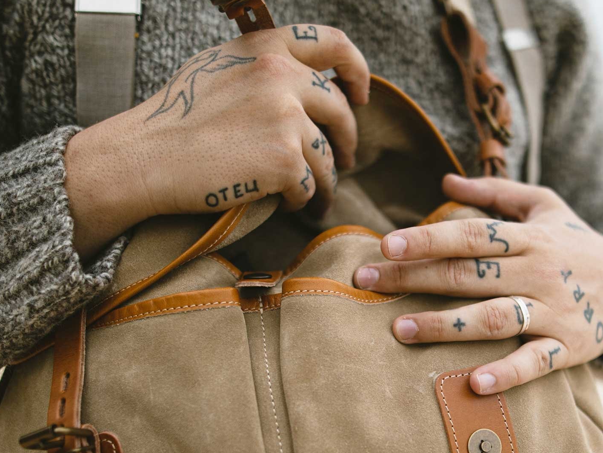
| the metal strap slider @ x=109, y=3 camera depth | 0.43 metres |
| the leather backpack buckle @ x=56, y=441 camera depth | 0.36 metres |
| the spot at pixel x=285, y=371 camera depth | 0.40 metres |
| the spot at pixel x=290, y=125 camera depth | 0.40 metres |
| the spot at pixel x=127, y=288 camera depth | 0.40 metres |
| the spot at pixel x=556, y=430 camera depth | 0.43 metres |
